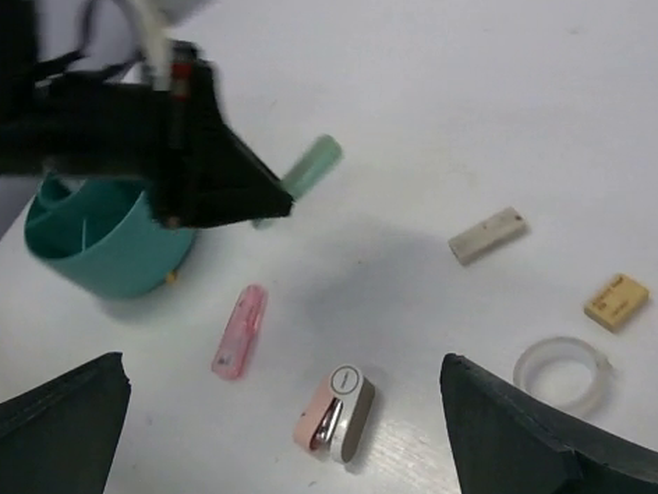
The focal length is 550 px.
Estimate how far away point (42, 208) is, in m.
0.535
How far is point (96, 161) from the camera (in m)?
0.305
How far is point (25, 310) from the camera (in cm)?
61.0
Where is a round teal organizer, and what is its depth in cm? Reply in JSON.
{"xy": [94, 233], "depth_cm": 49.0}
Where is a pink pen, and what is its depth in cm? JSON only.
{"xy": [243, 327], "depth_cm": 45.9}
